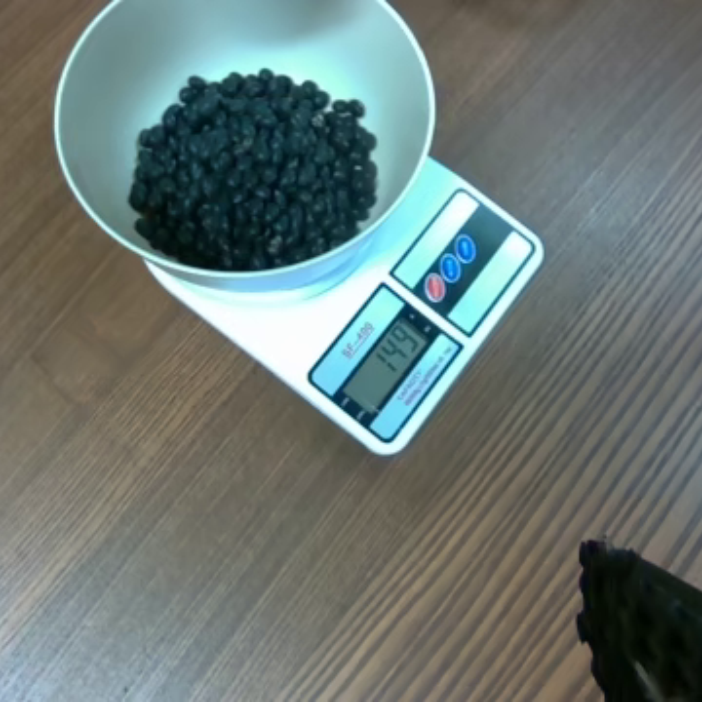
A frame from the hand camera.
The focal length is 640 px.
Identify whether the display at (402,344) is left or right of the gripper in the image. Tell me briefly.
Right, no doubt.
